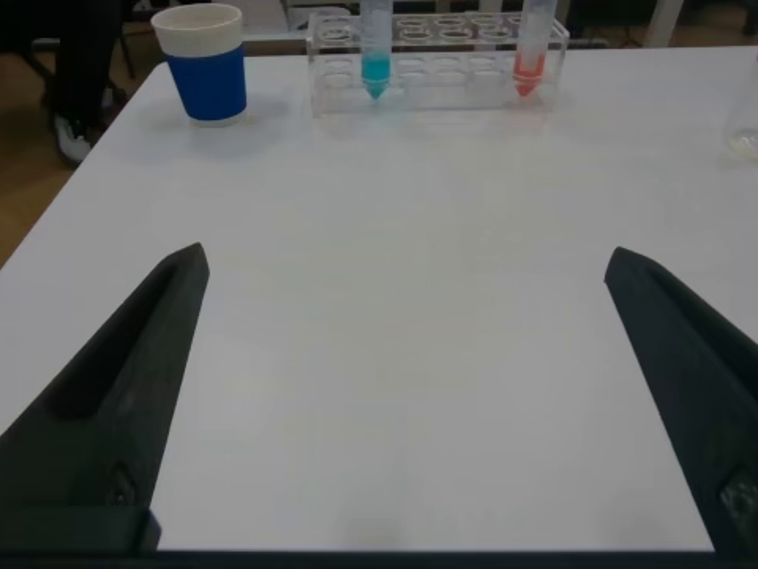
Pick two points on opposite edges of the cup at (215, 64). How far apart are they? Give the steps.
Physical size: about 6.3 cm
Edge pixels: (170, 67), (244, 63)
Size in pixels = sqrt((244 - 170)^2 + (67 - 63)^2) = 74 px
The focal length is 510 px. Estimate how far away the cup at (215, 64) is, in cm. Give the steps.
Distance = focal length * physical size / size in pixels = 510 * 6.3 / 74 = 43.4 cm
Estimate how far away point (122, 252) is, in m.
0.350
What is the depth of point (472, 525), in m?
0.218
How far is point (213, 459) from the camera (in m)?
0.241
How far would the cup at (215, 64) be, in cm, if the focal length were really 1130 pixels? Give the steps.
Distance = focal length * physical size / size in pixels = 1130 * 6.3 / 74 = 96.2 cm
